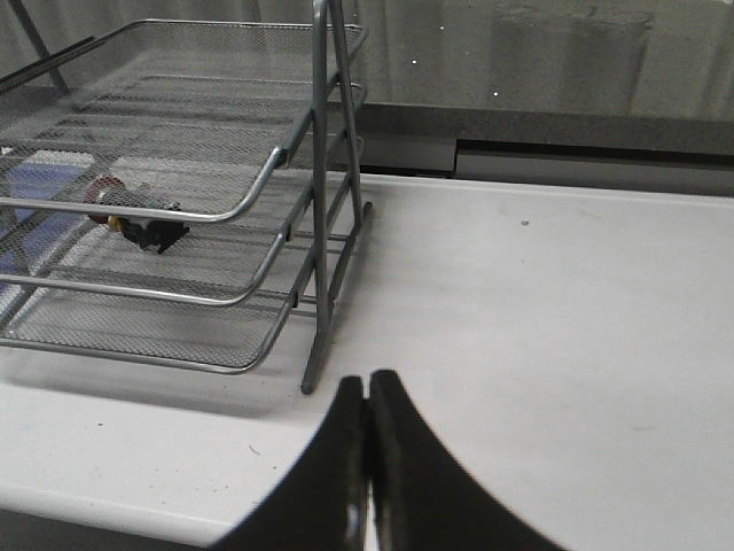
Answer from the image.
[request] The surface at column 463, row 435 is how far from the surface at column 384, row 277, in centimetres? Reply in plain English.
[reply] The surface at column 463, row 435 lies at a distance from the surface at column 384, row 277 of about 18.8 centimetres.
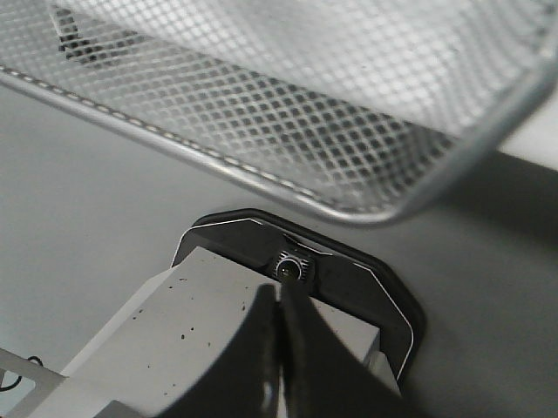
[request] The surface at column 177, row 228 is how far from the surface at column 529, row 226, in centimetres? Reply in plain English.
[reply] The surface at column 177, row 228 lies at a distance from the surface at column 529, row 226 of about 76.6 centimetres.
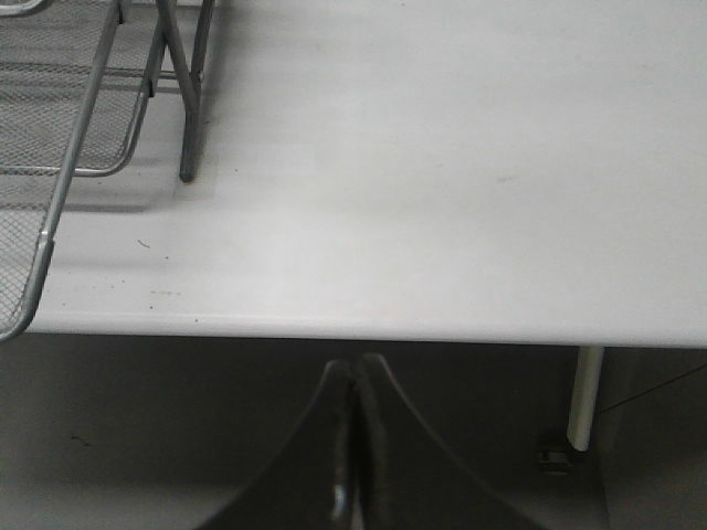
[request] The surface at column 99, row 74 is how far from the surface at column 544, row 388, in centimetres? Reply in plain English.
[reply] The surface at column 99, row 74 lies at a distance from the surface at column 544, row 388 of about 82.8 centimetres.
